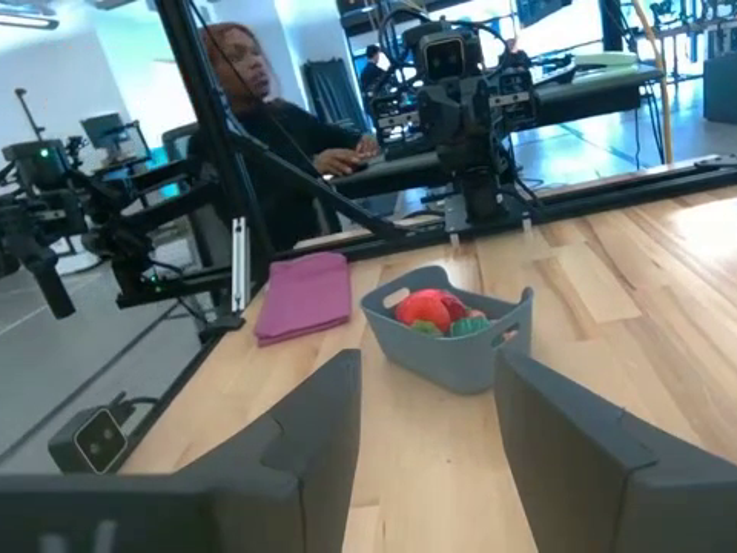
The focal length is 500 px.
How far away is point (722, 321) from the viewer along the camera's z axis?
39.8cm

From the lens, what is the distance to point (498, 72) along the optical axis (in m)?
0.550

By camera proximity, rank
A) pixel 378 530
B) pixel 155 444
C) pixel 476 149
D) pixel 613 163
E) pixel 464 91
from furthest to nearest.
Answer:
1. pixel 613 163
2. pixel 476 149
3. pixel 464 91
4. pixel 155 444
5. pixel 378 530

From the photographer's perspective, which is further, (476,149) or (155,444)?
(476,149)

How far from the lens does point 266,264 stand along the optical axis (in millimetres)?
809

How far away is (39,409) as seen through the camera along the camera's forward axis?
2584 mm

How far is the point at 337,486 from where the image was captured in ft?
0.249

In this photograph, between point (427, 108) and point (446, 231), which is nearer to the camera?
point (427, 108)

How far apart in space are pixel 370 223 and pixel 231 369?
0.338 meters

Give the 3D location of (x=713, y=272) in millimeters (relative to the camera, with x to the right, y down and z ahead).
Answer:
(339, -4, 472)

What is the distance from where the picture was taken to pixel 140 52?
5.016 meters

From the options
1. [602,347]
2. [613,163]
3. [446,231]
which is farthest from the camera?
[613,163]

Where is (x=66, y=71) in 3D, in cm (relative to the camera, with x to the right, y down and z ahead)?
(-285.7, -194.5, 481.2)

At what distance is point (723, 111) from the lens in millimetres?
4106

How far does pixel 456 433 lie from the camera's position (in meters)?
0.361

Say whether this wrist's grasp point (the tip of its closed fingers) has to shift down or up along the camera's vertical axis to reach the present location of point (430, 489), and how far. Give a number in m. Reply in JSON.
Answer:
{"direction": "down", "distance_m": 0.119}

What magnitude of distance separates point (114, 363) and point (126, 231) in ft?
7.139

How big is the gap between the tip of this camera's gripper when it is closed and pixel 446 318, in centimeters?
33.3

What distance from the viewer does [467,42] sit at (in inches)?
21.78

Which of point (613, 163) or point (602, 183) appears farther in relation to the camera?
point (613, 163)

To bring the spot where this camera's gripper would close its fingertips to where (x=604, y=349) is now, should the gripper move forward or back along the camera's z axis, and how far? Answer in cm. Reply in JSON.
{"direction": "forward", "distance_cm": 29.9}

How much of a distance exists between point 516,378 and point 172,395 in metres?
0.517

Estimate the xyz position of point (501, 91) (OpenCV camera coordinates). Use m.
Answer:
(0.151, -0.209, 0.557)

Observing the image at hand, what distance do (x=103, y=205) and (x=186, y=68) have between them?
0.876ft

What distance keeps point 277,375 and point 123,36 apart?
5.537 metres

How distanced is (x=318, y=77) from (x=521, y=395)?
228.48 inches

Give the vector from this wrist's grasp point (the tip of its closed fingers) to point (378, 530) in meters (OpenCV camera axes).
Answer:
(-0.009, 0.136, 0.193)
